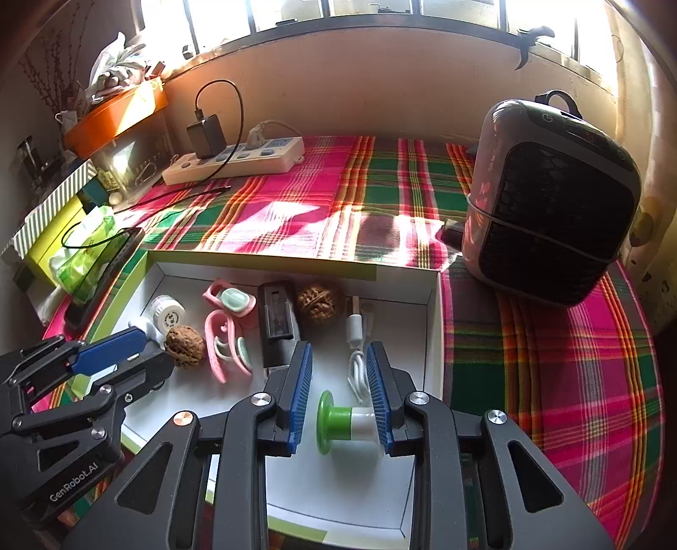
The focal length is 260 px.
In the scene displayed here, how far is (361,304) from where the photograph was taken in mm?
172

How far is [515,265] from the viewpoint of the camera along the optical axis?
0.14 metres

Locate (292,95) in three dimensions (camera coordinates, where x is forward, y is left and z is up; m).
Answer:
(0.362, 0.077, 0.327)

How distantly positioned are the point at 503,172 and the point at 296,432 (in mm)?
151

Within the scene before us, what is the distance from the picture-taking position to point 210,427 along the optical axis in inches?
2.63

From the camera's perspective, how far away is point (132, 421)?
128 mm

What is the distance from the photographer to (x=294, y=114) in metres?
0.39

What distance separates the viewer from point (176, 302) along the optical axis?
6.56 inches

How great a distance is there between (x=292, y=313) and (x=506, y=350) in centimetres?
14.0

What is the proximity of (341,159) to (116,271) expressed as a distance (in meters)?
0.33

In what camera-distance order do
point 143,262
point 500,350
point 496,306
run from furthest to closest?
point 143,262 → point 496,306 → point 500,350

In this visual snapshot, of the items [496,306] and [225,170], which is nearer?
[496,306]

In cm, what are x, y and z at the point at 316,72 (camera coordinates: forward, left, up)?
(32.2, 3.3, 34.7)

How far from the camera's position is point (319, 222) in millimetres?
237

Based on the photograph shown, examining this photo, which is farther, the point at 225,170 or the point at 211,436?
the point at 225,170

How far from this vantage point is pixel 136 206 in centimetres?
34.9

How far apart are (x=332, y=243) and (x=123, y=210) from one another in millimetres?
425

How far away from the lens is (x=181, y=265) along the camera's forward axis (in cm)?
19.4

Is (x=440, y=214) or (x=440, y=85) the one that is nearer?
(x=440, y=214)

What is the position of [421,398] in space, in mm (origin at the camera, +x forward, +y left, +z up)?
(77, -28, -38)

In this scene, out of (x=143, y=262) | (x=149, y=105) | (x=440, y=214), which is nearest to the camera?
(x=143, y=262)

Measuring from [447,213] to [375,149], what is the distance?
17.1 centimetres

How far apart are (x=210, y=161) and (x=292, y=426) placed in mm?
394
